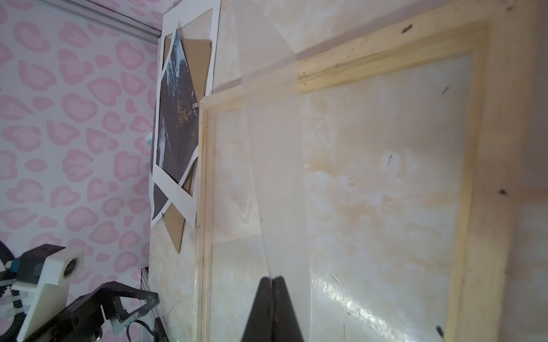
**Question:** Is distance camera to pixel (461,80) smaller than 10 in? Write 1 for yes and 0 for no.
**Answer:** 1

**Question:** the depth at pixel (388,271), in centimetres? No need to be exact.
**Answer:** 15 cm.

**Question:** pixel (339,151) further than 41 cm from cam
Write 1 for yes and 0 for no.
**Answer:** 0

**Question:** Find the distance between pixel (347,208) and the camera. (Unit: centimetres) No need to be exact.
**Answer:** 17 cm.

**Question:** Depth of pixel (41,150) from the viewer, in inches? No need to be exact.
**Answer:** 20 in.

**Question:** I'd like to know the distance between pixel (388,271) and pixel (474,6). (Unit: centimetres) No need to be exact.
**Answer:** 15 cm.

